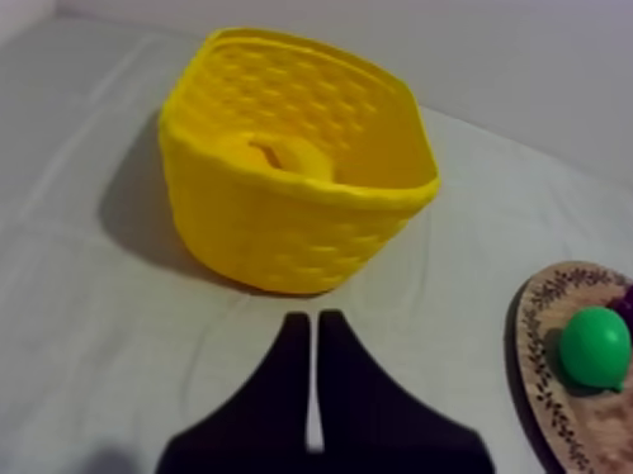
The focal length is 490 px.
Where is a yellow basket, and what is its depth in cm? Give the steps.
Pixel: (287, 245)
Opposite edges: (160, 114), (414, 215)
Span in the image = √((414 − 160)² + (215 − 114)²) = 273 px
Actual span ≈ 18.1 cm
Depth = focal length × actual span ÷ span in the image = 490 × 18.1 ÷ 273 = 32.5 cm
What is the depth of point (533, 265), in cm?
49.8
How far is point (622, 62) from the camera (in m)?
0.617
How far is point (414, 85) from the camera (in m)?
0.694
